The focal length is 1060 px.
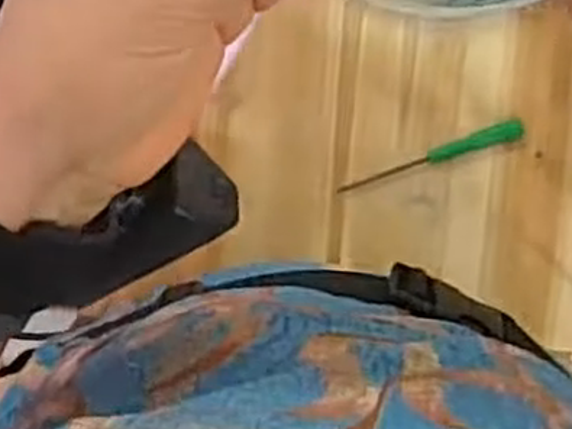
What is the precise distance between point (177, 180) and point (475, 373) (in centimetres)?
12.5

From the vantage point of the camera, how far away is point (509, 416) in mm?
342

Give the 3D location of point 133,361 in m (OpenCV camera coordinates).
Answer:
(-0.053, 0.052, 0.368)

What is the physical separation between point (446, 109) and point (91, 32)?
13.33 inches

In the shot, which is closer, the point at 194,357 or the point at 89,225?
the point at 89,225

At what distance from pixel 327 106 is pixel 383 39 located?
0.143 feet

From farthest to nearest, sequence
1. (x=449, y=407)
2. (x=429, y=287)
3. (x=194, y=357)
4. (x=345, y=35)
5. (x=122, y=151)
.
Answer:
(x=345, y=35) > (x=429, y=287) > (x=194, y=357) > (x=449, y=407) > (x=122, y=151)

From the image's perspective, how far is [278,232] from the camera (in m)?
0.568

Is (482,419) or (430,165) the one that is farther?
(430,165)

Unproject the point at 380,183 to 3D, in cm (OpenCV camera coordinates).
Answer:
(4.9, -1.6, 56.8)

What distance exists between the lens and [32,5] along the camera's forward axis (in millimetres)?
262

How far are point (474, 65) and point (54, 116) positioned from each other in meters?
0.343

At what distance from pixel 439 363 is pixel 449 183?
0.209m

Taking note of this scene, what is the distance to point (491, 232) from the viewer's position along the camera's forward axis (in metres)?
0.564

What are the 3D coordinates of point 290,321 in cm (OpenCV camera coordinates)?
(0.2, 3.8, 38.1)

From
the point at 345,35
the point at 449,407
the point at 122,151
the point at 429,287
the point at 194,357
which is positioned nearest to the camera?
the point at 122,151

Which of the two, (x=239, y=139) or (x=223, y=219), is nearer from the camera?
(x=223, y=219)

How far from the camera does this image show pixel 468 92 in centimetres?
56.3

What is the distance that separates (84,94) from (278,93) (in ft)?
1.019

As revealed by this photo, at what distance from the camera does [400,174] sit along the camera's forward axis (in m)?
0.568

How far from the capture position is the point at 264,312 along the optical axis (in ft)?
1.264

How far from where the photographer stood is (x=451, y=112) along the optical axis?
565 mm

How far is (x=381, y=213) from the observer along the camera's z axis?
568mm
